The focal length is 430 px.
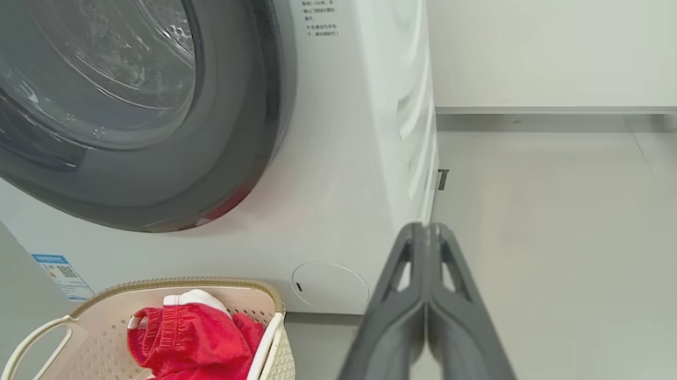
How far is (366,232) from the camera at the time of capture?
50.3cm

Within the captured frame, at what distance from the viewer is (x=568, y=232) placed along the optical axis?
2.260 feet

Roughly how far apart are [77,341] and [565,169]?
2.789 ft

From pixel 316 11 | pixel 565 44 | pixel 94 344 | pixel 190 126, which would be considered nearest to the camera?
pixel 316 11

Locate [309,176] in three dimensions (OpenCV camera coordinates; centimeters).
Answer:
(-2.9, -1.4, 47.2)

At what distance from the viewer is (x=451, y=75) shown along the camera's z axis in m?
0.944

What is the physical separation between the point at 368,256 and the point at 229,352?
18.6cm

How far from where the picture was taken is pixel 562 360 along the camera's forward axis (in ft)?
1.659

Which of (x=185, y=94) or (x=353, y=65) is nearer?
(x=353, y=65)

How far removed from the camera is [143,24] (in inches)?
18.30

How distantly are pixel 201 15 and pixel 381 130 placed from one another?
0.595ft

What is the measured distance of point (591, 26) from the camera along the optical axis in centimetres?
79.1

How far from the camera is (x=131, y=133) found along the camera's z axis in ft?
1.729

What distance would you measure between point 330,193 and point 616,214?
0.546 m

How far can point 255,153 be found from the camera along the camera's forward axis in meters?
0.422

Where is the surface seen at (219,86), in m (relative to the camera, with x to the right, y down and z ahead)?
(-0.104, -0.092, 0.406)

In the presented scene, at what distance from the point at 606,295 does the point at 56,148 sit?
2.373 feet

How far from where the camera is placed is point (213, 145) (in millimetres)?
444

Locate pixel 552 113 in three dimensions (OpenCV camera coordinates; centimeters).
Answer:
(48.4, -17.6, 93.1)

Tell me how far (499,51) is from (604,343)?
615 millimetres

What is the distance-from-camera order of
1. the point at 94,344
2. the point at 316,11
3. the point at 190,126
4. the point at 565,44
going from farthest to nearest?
1. the point at 565,44
2. the point at 94,344
3. the point at 190,126
4. the point at 316,11

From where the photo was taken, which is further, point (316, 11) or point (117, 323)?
point (117, 323)

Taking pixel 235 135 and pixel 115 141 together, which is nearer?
pixel 235 135
